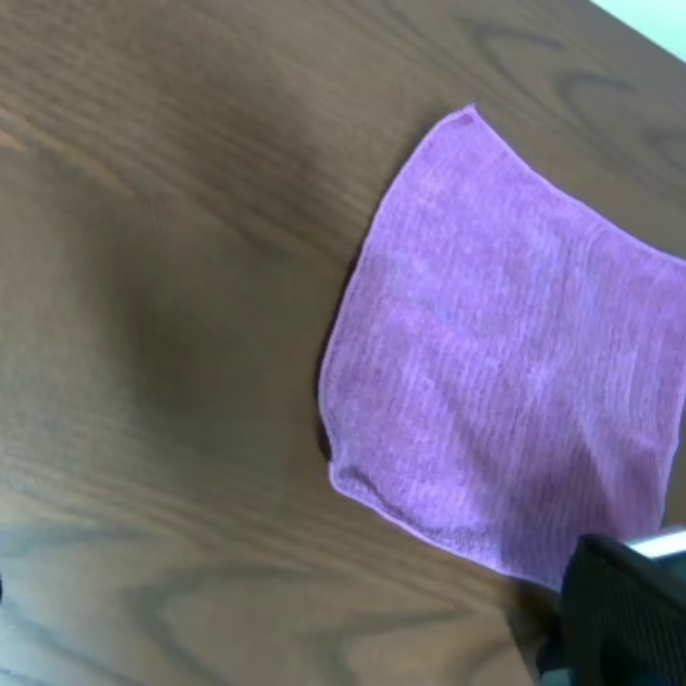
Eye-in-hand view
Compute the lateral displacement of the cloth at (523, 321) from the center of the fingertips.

Right: 0.181 m

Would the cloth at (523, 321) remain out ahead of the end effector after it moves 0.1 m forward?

Yes

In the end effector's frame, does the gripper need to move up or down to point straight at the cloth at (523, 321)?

Down

